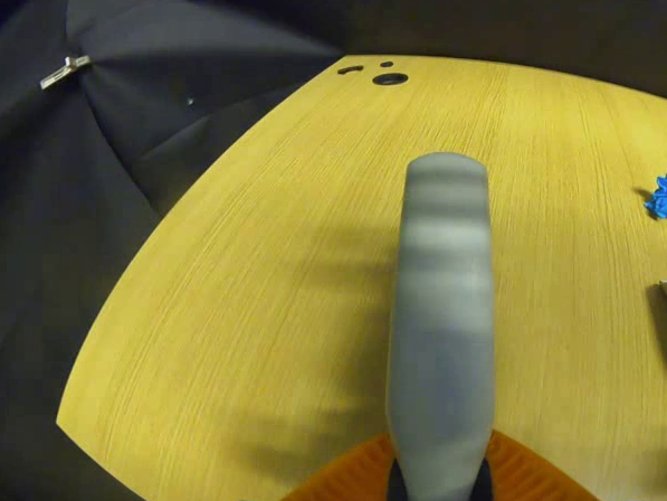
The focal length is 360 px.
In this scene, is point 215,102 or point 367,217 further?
point 215,102

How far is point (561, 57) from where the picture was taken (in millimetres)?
412

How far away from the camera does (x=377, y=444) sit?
11.4 cm

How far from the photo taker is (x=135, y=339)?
266 millimetres

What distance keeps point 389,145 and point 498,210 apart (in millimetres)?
149

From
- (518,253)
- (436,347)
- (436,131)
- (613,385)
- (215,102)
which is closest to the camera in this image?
(436,347)

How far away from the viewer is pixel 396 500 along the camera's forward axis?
0.081 m

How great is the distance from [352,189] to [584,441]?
11.44 inches

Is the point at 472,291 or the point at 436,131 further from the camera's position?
the point at 436,131

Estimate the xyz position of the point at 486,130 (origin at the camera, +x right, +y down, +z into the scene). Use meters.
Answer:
(0.164, -0.159, 0.357)

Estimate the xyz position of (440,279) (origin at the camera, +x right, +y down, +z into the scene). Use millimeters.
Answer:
(35, 11, 114)

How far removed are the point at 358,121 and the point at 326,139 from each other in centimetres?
5.3

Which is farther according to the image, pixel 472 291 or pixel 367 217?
pixel 367 217

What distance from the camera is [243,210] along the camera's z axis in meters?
0.337

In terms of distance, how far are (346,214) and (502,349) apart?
175 mm

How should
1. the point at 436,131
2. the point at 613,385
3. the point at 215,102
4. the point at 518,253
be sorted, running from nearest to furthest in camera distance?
1. the point at 613,385
2. the point at 518,253
3. the point at 436,131
4. the point at 215,102

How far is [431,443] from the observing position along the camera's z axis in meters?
0.093

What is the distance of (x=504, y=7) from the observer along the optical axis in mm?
375

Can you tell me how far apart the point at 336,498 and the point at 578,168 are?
0.367 m

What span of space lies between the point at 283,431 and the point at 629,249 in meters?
0.299

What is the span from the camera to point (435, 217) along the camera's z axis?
4.97 inches

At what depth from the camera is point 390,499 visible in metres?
0.081

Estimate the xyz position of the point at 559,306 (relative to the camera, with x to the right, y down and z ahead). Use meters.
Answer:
(0.151, 0.043, 0.204)
